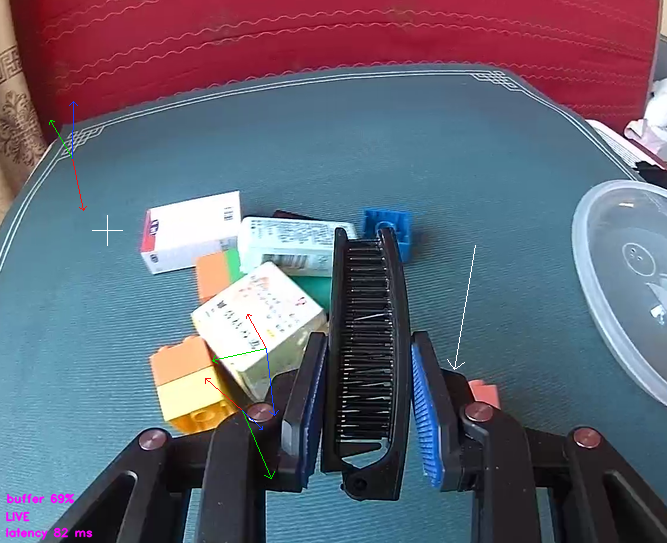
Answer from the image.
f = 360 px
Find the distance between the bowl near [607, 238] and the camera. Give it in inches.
9.2
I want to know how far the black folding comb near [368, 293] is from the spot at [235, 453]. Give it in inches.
2.8
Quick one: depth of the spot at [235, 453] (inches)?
2.6
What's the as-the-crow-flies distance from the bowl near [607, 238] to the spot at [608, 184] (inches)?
1.8
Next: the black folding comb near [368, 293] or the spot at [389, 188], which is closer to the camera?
black folding comb near [368, 293]
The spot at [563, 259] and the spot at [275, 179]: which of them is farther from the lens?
spot at [275, 179]
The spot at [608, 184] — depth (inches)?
9.1
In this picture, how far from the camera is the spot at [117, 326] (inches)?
8.4
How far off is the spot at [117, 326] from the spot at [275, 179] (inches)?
7.1
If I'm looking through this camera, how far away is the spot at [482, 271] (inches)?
9.2
